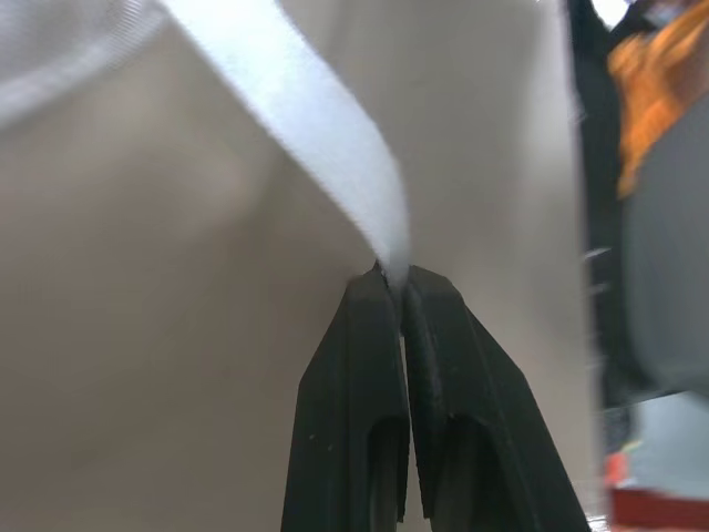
Q: distance from the point at (248,205) to the point at (563,103)?
A: 19.1 cm
B: 28.4 cm
A: A: 19.1 cm
Q: For the point at (555,34) and the point at (84,118), whose distance to the camera is larger?
A: the point at (555,34)
B: the point at (84,118)
A: A: the point at (555,34)
Q: Is it more than 4.4 cm from the camera to the point at (82,150)?
A: Yes
B: No
A: A: Yes
Q: For this image, determine the depth of the point at (566,89).
A: 23.2 cm
B: 13.8 cm
A: A: 23.2 cm
